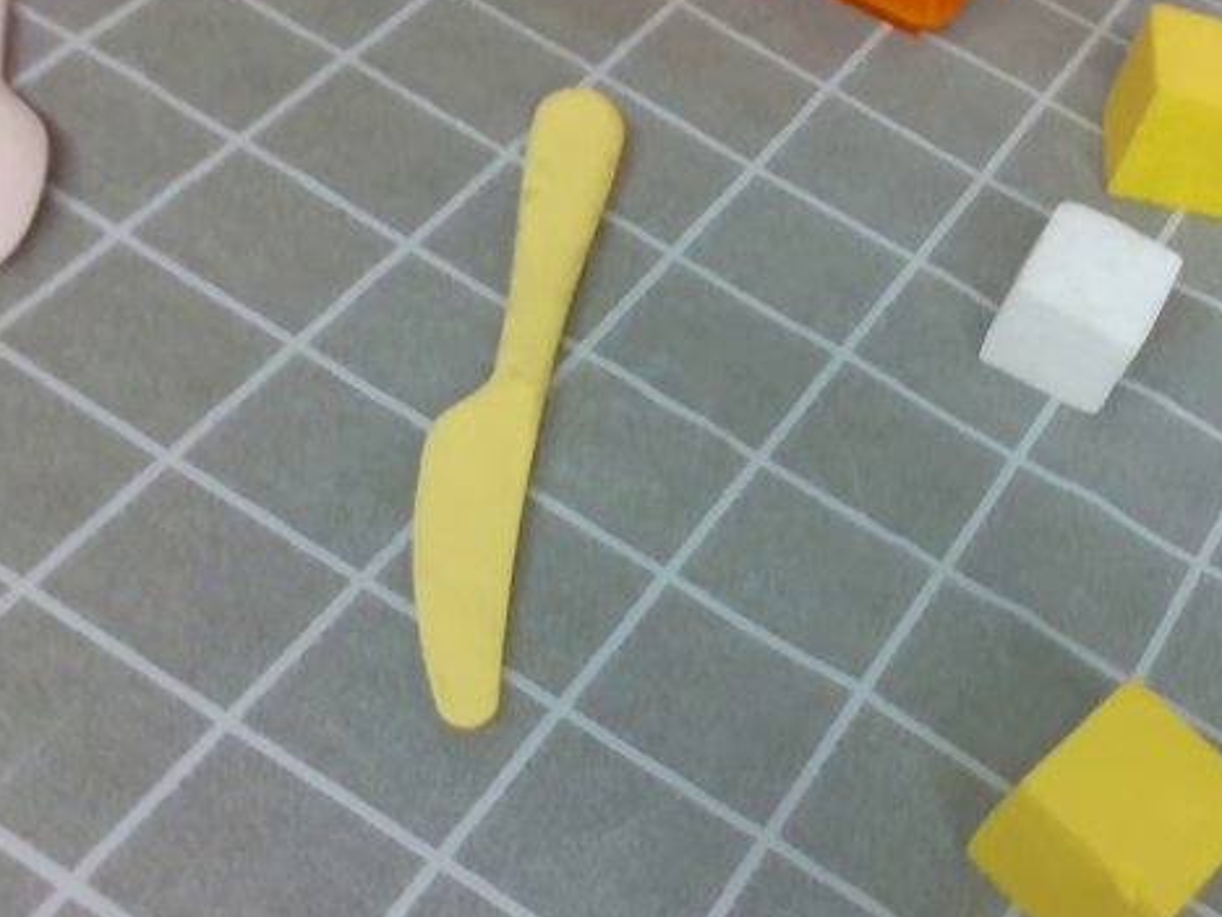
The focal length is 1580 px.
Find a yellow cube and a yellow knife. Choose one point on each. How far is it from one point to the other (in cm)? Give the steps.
Yellow cube: at (1113, 834), depth ≈ 28.0 cm
Yellow knife: at (481, 445), depth ≈ 33.6 cm
Difference in the image plane ≈ 14.2 cm
Depth difference = 33.6 − 28.0 = 5.6 cm
Straight-line distance = √(difference in the image plane² + depth difference²) = √(14.2² + 5.6²) = 15.3 cm
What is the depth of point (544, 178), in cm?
37.9
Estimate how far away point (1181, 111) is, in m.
0.40
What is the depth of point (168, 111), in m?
0.37
